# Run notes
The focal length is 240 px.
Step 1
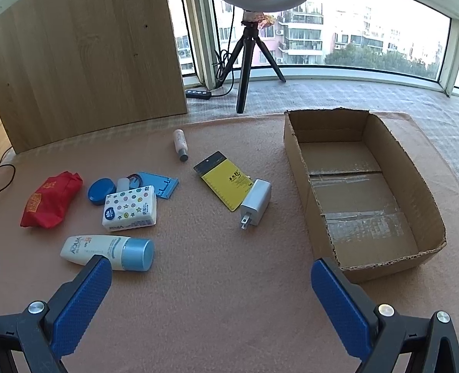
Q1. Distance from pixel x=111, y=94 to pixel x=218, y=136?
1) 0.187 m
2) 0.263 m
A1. 2

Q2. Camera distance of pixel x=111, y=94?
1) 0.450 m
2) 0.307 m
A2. 1

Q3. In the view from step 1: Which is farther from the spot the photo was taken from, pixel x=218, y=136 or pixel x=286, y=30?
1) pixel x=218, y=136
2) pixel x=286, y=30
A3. 2

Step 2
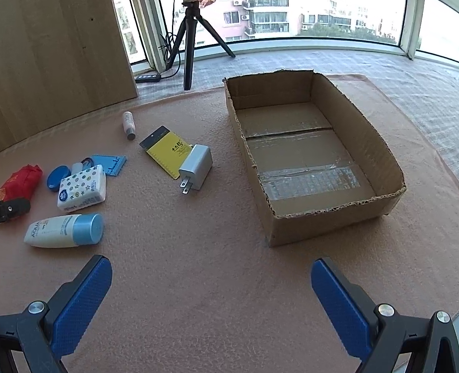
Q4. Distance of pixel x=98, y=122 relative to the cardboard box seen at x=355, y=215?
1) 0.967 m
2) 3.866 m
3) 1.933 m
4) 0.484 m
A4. 4

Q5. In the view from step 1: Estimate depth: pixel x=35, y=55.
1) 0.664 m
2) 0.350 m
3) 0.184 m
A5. 2

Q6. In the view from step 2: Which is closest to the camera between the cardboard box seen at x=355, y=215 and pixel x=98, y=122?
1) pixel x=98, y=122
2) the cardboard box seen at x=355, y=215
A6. 2

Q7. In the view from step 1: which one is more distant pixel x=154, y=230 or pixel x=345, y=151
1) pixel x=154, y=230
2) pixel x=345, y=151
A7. 2

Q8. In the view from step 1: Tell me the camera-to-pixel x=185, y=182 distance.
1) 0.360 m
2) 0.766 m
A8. 1

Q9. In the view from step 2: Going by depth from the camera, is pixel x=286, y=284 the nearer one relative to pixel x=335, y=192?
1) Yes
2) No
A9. 1

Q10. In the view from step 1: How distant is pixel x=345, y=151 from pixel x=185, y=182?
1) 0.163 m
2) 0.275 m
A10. 2

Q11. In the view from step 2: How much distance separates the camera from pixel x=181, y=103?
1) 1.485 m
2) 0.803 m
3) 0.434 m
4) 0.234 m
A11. 3

